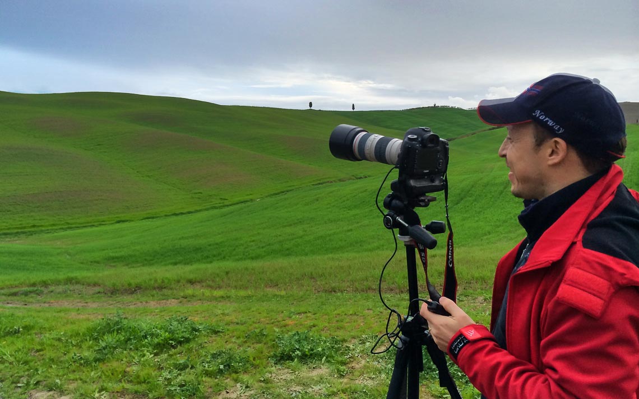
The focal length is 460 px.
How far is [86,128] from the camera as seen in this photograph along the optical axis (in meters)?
51.5

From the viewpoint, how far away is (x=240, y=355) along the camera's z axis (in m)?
4.47

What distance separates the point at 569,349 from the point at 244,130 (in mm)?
59399

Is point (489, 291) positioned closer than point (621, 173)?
No

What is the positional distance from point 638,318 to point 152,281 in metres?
11.0

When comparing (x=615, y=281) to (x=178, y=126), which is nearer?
(x=615, y=281)

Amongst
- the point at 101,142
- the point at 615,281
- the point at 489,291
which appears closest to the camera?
the point at 615,281

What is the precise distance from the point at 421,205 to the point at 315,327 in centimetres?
387

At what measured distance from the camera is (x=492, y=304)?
2.09m

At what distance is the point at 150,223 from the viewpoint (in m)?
24.1

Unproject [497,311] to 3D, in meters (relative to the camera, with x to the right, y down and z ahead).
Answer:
(0.81, 0.51, 2.07)

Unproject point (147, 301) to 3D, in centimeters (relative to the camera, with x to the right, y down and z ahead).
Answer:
(-366, 216, 971)

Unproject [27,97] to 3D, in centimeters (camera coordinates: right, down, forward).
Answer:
(-4419, -1538, 6912)

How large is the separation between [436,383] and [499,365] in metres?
2.52

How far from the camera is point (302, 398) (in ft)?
12.2

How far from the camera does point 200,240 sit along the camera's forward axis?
17.4 meters

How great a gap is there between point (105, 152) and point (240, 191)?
1861cm

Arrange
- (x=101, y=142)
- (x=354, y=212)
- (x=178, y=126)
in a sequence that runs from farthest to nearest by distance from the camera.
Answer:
(x=178, y=126) > (x=101, y=142) > (x=354, y=212)

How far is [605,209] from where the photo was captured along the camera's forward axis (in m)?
1.51

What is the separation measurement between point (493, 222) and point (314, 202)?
9439 mm

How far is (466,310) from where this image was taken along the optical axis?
627cm

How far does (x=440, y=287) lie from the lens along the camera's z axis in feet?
26.4

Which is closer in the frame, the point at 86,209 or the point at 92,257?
the point at 92,257
